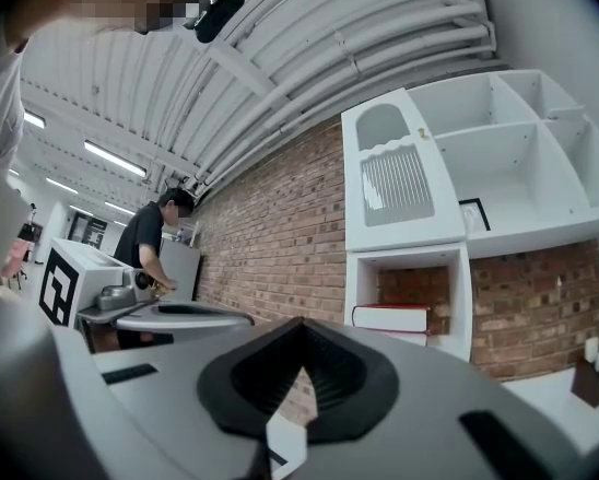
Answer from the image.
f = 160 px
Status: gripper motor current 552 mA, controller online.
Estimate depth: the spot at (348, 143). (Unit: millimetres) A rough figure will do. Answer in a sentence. The spot at (348, 143) appears at a camera distance of 547 millimetres.
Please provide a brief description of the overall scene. The photo shows an indoor workspace with a brick wall, a white ceiling with exposed pipes, and bright strip lights. A white cabinet with open compartments and a glazed door is mounted on the right, while a person in dark clothing stands on the left near some equipment. Parts of a grey and black device occupy the foreground.
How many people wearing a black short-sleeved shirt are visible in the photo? One person
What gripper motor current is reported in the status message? 552 mA
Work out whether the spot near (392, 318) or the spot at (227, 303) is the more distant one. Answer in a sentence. As for the spot near (392, 318) and the spot at (227, 303), the farther away is the spot at (227, 303).
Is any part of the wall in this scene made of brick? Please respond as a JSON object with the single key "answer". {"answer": "yes"}
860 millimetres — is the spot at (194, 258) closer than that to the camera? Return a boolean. False
